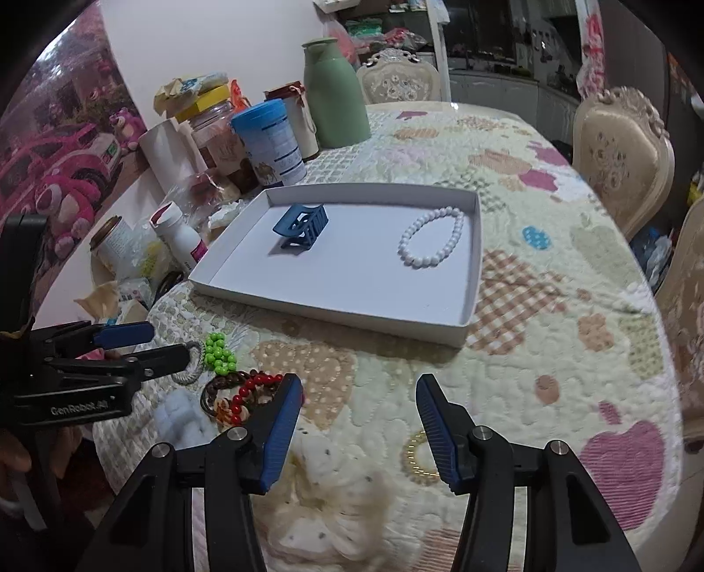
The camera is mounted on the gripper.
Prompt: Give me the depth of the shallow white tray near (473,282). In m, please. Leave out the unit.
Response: 0.231

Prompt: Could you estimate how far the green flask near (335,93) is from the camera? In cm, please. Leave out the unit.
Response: 44.4

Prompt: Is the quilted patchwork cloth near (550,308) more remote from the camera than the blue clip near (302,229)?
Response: nope

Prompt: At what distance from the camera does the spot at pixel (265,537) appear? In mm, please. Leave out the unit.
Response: 139

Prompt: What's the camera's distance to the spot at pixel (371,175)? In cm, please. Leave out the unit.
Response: 42.7

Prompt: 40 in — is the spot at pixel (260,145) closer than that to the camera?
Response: yep

